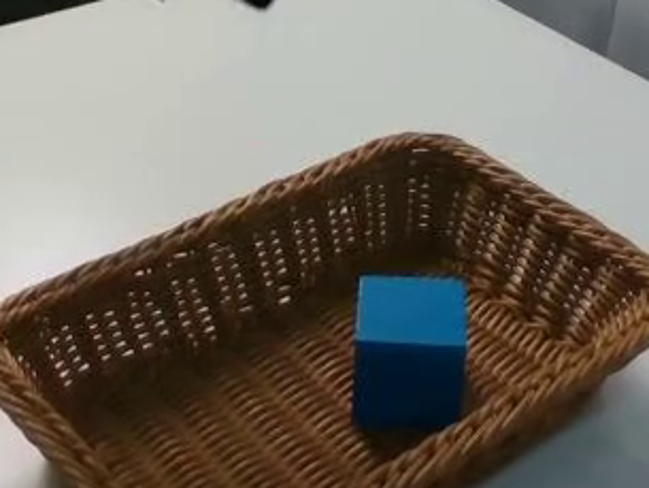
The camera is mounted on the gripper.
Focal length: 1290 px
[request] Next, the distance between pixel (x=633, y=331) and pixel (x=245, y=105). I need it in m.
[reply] 0.372 m
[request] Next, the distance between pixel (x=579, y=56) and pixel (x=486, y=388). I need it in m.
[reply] 0.398 m
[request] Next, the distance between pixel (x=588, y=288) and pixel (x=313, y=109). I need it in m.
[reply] 0.291 m
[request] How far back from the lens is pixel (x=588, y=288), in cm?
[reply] 65.4 cm
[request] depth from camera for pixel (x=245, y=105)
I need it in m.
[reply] 0.880 m
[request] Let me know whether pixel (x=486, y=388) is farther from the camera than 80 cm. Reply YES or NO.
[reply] NO
